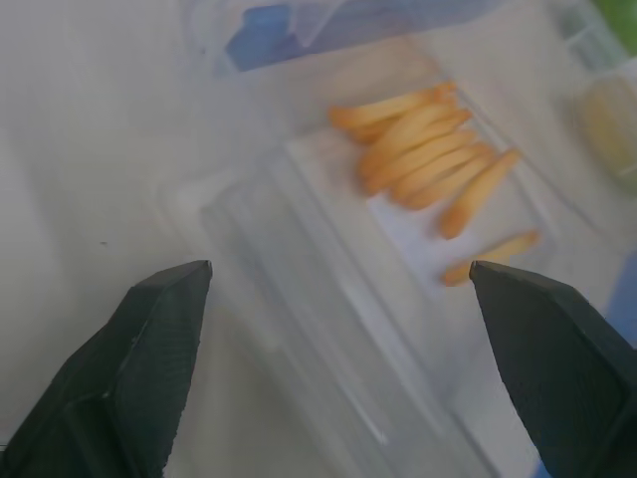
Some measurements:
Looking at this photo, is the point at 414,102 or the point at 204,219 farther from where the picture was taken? the point at 414,102
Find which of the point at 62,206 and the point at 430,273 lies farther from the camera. the point at 430,273
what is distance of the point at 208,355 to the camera 99 mm
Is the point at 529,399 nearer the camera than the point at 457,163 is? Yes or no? yes
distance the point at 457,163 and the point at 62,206 143 mm
